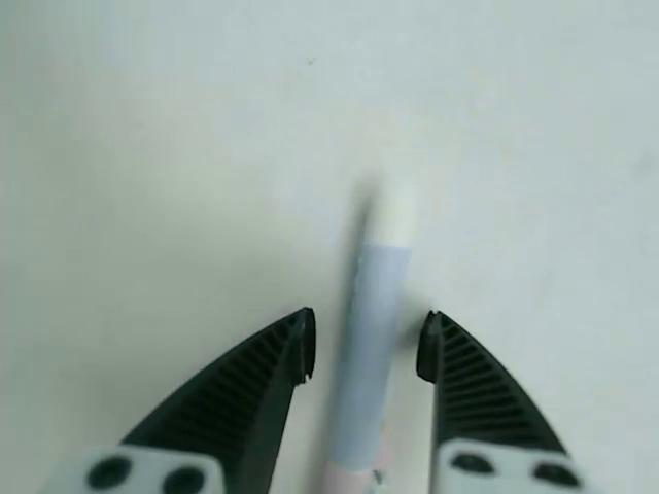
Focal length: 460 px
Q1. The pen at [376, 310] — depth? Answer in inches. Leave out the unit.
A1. 5.5

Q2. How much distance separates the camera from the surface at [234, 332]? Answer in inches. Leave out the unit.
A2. 5.7

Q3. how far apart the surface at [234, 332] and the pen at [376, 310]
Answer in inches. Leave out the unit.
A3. 1.8

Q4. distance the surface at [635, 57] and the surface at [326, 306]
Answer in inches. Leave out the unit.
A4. 4.7

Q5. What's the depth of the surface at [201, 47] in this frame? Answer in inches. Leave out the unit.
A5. 5.2

